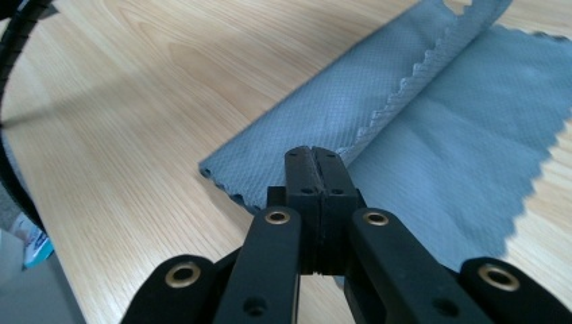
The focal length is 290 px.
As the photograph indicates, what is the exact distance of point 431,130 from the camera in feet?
0.579

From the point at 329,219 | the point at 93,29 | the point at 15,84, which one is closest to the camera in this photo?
the point at 329,219

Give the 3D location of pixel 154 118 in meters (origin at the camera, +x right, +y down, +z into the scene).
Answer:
(-0.091, -0.030, 0.204)

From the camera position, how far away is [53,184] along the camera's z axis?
17.6cm

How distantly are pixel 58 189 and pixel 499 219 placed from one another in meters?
0.241

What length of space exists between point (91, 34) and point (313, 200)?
31.3 centimetres

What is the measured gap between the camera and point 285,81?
21.5 cm

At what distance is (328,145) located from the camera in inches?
6.94

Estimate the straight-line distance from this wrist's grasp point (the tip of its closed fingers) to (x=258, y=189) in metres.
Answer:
0.054

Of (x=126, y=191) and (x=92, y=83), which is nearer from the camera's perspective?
(x=126, y=191)

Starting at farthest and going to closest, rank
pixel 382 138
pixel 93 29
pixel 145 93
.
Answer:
pixel 93 29 → pixel 145 93 → pixel 382 138

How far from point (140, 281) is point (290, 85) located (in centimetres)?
15.3

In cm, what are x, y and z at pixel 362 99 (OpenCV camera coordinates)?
(5.1, -4.2, 19.5)

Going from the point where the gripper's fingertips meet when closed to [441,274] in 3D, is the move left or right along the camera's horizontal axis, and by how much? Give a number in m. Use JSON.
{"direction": "right", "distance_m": 0.020}

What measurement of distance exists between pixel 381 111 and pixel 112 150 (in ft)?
0.572

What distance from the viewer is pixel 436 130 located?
17.6 centimetres

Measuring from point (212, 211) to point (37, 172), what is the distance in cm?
12.2

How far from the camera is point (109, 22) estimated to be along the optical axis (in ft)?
0.964

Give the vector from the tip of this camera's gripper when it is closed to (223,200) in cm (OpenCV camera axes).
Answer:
(-4.3, 1.5, 4.8)

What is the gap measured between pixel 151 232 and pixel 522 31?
300mm

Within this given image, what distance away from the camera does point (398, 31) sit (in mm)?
232

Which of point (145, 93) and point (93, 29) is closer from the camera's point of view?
point (145, 93)

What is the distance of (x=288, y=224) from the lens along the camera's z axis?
6.9 cm

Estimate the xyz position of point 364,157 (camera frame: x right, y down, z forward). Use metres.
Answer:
(0.046, -0.003, 0.170)

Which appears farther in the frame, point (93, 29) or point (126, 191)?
point (93, 29)

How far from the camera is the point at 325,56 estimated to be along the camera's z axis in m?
0.231

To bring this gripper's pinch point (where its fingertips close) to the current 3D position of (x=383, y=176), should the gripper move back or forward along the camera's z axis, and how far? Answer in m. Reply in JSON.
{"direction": "forward", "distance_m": 0.048}
